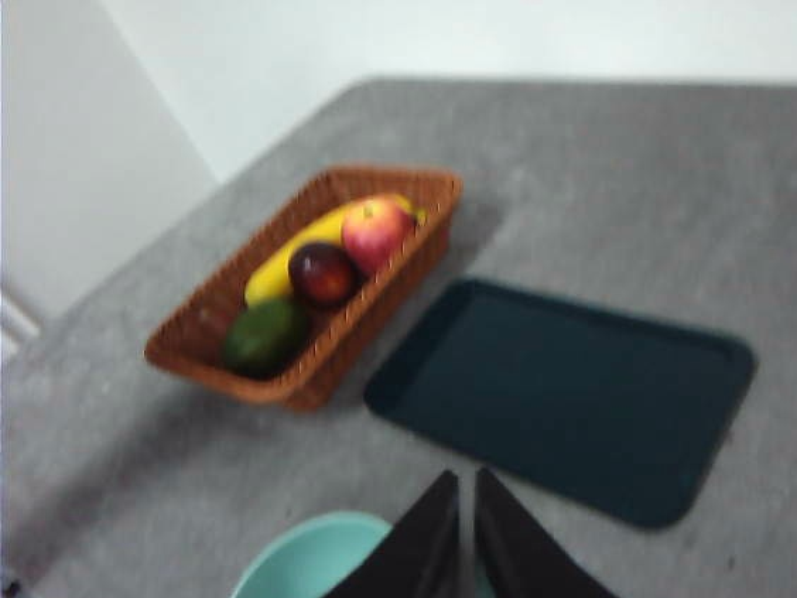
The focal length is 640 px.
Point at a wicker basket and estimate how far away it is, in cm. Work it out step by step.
Pixel: (184, 347)
Endpoints: (217, 389), (435, 170)
Size in pixels = √((435 − 217)² + (389 − 170)²) = 309 px
True size ≈ 28.8 cm
Distance = focal length × true size ÷ size in pixels = 640 × 28.8 ÷ 309 = 59.7 cm
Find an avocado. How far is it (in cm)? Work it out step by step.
Pixel: (269, 335)
Endpoints: (240, 315), (289, 360)
Size in pixels = √((289 − 240)² + (360 − 315)²) = 67 px
True size ≈ 5.9 cm
Distance = focal length × true size ÷ size in pixels = 640 × 5.9 ÷ 67 = 56.4 cm
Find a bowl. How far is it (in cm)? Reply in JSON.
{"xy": [315, 554], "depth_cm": 39.5}
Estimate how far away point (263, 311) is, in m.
0.562
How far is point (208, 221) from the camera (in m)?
0.829
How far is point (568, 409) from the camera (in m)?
0.461
